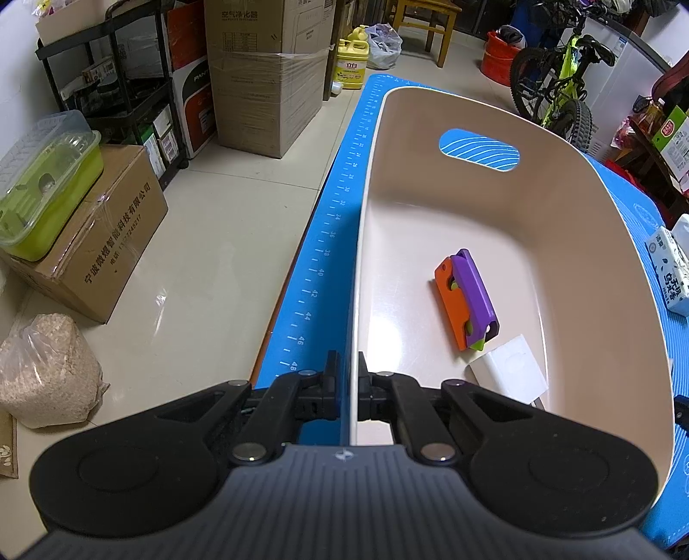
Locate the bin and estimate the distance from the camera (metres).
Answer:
(560,242), 0.250 metres

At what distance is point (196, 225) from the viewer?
80.3 cm

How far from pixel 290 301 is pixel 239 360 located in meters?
0.479

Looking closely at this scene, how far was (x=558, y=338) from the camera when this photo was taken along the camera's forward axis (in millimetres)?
237

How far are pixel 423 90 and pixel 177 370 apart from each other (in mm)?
685

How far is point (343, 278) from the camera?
25.7 cm

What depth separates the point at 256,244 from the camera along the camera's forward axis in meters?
0.801

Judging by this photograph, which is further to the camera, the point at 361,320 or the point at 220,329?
the point at 220,329

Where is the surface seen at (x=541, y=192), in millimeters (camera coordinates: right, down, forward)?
(192, -88, 261)

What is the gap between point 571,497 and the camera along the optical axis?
35 millimetres

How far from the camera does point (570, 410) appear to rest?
19.9cm

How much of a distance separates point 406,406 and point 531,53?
1724 mm

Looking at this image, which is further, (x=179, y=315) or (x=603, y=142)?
(x=603, y=142)

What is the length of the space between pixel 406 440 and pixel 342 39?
1.467 m

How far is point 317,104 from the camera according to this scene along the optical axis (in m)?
1.063

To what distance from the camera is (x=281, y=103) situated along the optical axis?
78.7 cm

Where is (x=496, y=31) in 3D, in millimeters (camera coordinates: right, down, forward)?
(992, -1639, 1429)

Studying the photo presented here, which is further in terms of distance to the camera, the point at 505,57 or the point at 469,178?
the point at 505,57
